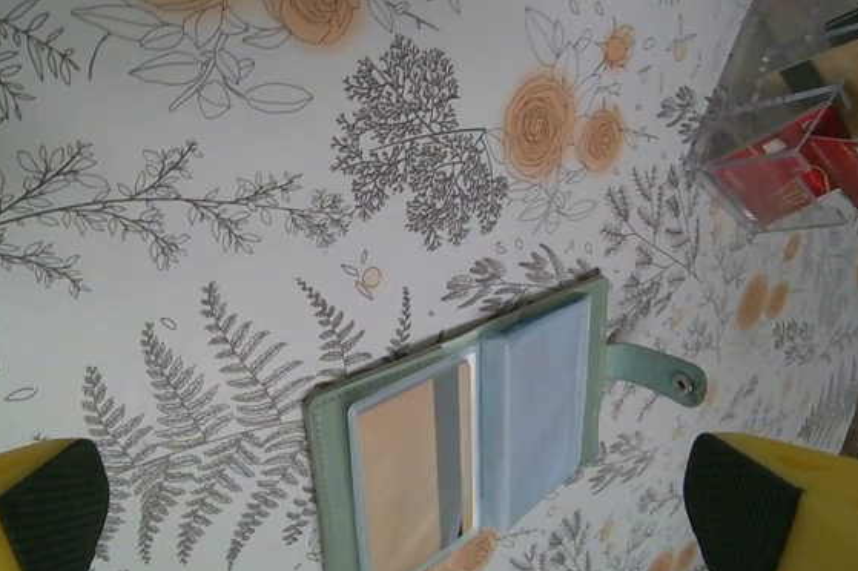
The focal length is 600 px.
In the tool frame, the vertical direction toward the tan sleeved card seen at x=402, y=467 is down.
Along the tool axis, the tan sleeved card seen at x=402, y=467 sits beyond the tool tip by 9.7cm.
